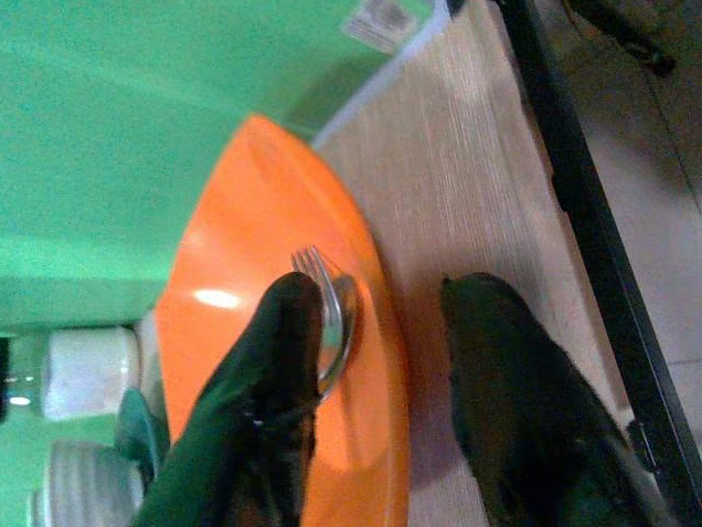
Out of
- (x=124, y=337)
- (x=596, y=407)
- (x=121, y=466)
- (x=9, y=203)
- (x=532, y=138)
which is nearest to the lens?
(x=596, y=407)

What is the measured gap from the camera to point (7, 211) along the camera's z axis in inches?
9.48

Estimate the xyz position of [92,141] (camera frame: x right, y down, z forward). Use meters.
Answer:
(-0.115, -0.054, 0.198)

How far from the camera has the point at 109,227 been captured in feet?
0.888

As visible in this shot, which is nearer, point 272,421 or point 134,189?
point 272,421

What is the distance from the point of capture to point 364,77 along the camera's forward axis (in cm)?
19.9

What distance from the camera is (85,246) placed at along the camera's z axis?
295mm

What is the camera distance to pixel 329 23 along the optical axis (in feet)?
0.554

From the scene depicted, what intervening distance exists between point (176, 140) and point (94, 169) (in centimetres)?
4.5

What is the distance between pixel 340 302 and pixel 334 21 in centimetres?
11.2

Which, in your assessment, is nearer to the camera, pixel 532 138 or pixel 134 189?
pixel 532 138

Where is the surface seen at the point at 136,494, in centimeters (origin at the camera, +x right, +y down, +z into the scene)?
(-19.4, 20.8, 40.5)

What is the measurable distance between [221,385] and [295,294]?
0.026m

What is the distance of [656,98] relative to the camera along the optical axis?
70.6 centimetres

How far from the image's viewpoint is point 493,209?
5.82 inches

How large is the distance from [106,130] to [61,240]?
12.3 cm

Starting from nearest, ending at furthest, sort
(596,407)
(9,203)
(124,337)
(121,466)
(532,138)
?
1. (596,407)
2. (532,138)
3. (9,203)
4. (121,466)
5. (124,337)

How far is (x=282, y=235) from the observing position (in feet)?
0.743

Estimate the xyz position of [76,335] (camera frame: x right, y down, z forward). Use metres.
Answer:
(-0.314, 0.082, 0.512)

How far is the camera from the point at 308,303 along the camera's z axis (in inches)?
3.52

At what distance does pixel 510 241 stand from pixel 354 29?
0.103 m

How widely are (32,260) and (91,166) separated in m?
0.141

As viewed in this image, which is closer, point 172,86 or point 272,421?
point 272,421
